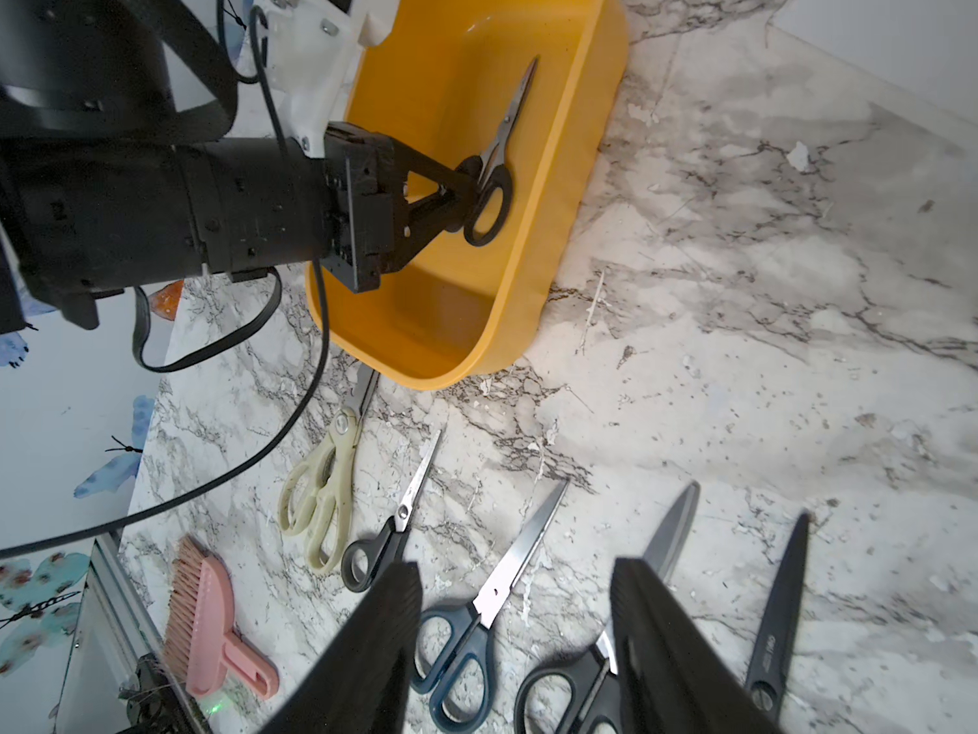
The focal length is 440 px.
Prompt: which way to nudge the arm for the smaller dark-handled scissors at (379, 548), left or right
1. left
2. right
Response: 1

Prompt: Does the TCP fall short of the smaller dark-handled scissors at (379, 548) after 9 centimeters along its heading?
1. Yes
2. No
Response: 1

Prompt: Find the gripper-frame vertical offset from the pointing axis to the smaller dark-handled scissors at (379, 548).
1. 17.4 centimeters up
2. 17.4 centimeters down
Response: 2

